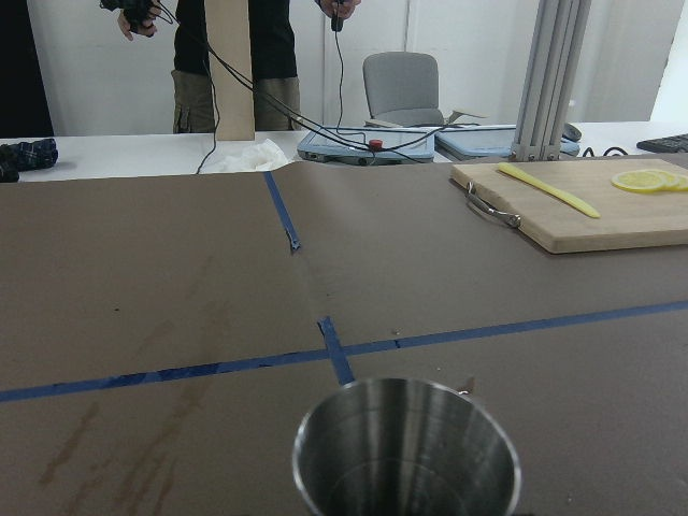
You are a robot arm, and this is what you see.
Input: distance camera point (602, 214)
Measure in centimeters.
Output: Roughly 51.4 centimeters.
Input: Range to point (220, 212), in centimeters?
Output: Roughly 53.9 centimeters.
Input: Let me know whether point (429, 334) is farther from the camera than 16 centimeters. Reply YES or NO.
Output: YES.
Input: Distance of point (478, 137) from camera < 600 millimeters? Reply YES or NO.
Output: NO.
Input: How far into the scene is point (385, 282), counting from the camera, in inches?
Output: Roughly 16.2 inches.
